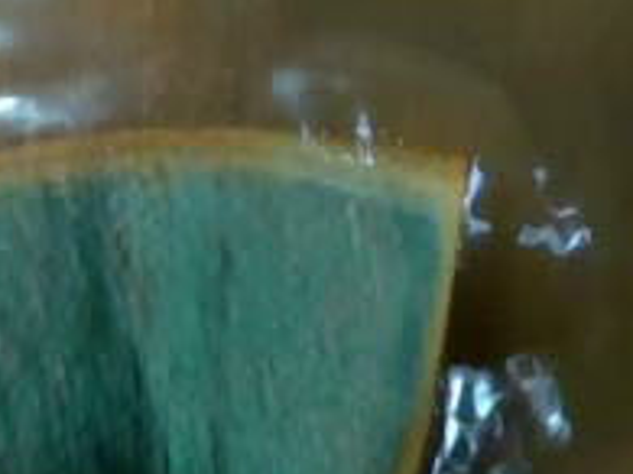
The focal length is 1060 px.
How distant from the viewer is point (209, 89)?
0.116 metres

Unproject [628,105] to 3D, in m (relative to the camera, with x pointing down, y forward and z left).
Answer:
(-0.015, 0.114, -0.035)

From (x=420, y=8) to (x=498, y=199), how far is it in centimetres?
2.3

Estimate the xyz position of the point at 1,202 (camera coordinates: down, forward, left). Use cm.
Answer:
(-0.3, 9.5, 2.7)

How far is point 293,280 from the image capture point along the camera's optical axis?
0.097 metres

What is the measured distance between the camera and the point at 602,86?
0.114 metres

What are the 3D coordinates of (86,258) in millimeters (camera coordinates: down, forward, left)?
(2, 97, 20)

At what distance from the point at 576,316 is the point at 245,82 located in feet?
0.148

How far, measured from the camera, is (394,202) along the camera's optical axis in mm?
96

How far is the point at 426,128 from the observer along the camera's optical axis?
0.379ft

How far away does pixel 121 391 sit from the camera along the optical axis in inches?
3.92

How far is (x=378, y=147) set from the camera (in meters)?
0.116

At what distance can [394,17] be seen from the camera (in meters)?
0.114

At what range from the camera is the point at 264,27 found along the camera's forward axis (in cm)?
11.5
